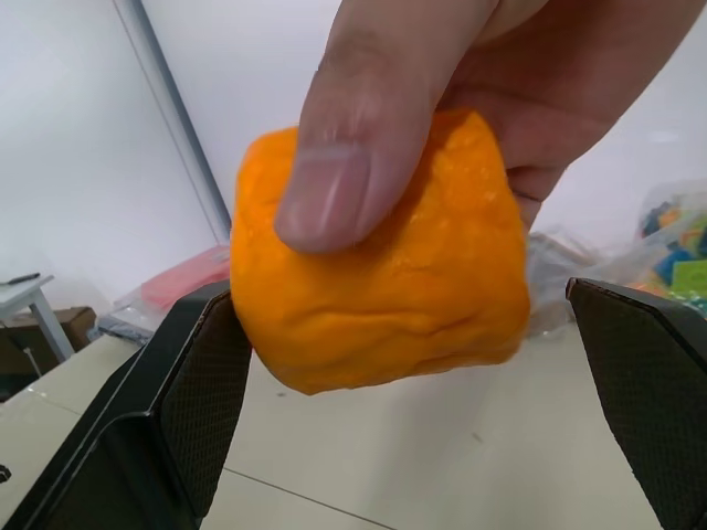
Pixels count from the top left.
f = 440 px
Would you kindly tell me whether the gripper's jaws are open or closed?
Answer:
The gripper's jaws are open.
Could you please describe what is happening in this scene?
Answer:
A person's hand is holding a soft-looking orange lump between two dark gripper jaws. Behind it are a pale tiled floor, white walls, a pinkish-red item on the left, and a clear plastic bag of colourful pieces on the right.
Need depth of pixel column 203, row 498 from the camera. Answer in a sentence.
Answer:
Pixel column 203, row 498 is at a depth of 2.7 inches.
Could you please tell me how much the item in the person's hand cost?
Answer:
I'm sorry, but the photo doesn't show how much it cost.
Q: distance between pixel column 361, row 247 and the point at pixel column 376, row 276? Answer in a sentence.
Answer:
The actual distance between pixel column 361, row 247 and the point at pixel column 376, row 276 is close to 0.2 inches.
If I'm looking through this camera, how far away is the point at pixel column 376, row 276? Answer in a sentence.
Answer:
The z-distance from the camera to the point at pixel column 376, row 276 is 3.0 inches.
